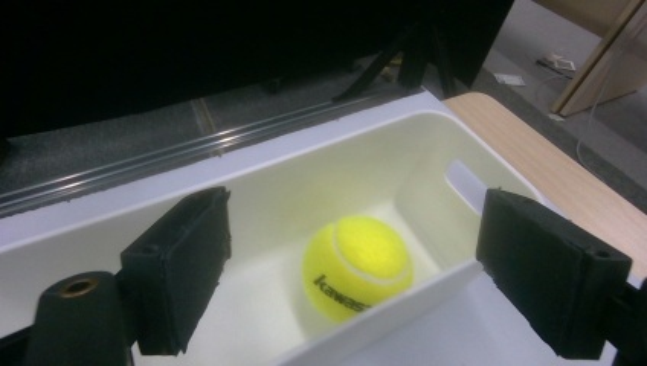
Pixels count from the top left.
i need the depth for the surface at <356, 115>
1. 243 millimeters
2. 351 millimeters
2

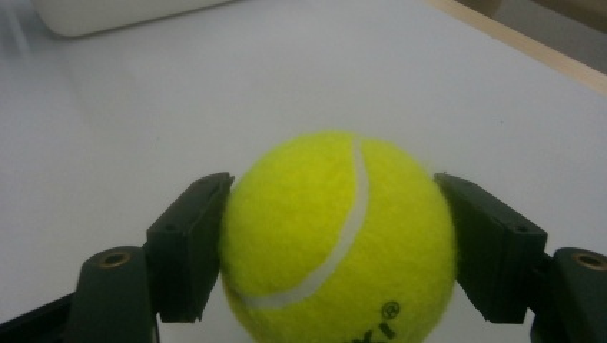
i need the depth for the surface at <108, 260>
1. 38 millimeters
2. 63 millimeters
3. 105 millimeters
2

